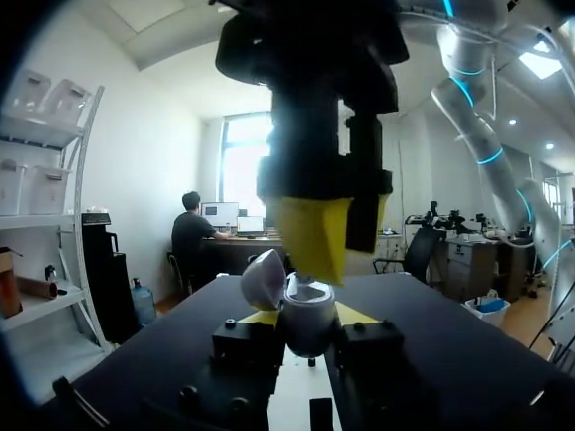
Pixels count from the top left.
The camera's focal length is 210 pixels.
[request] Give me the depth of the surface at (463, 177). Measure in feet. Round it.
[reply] 7
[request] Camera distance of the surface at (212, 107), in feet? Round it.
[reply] 9
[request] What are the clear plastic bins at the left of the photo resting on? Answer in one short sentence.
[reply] The clear plastic bins are resting on a white shelving unit.
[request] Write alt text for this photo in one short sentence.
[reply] A gripper with yellow pads works over a dark table in a bright room while a person sits at a desk in the background.
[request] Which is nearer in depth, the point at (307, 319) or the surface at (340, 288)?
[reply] point at (307, 319)
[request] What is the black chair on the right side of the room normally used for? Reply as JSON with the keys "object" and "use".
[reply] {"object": "chair", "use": "sitting on"}
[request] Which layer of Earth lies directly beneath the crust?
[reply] The mantle
